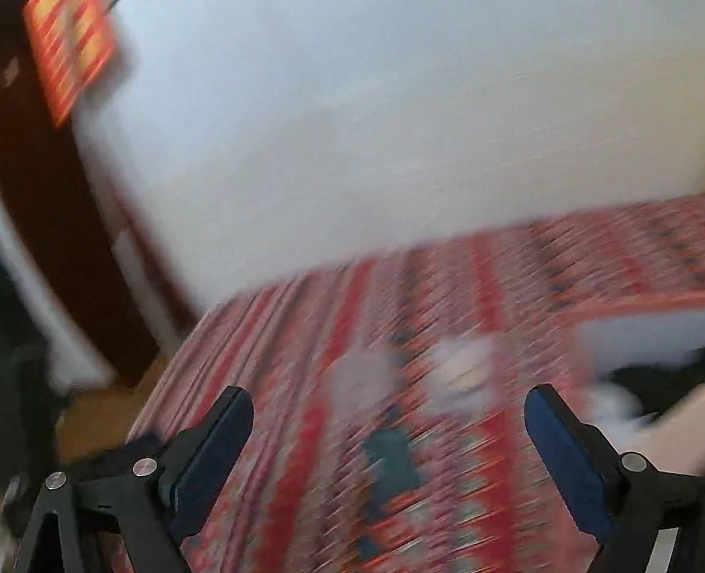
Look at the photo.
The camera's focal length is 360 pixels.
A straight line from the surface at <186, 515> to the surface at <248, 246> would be 79.4 cm long.
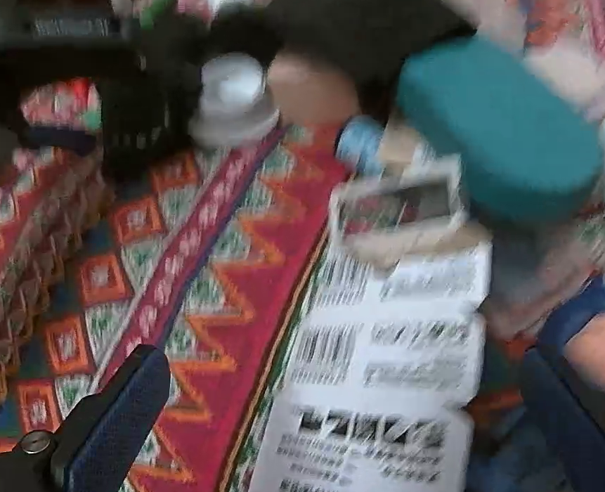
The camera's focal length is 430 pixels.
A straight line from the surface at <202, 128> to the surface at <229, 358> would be 14.6 cm long.
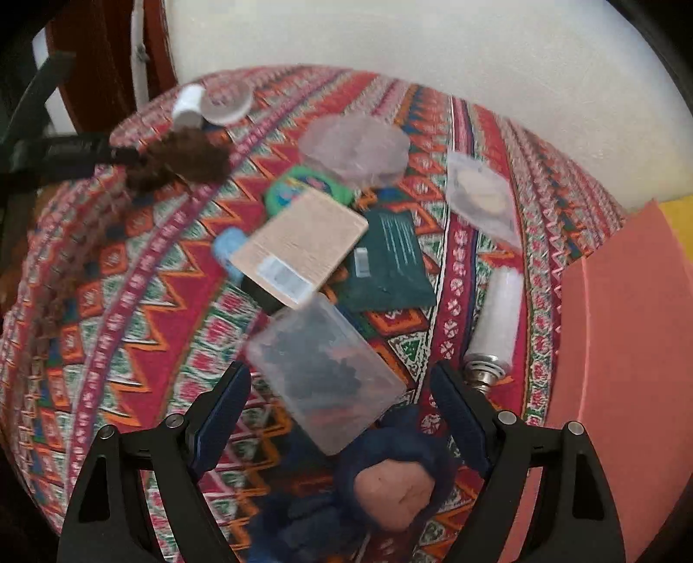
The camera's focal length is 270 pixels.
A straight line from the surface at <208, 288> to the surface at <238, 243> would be 3.6 cm long.
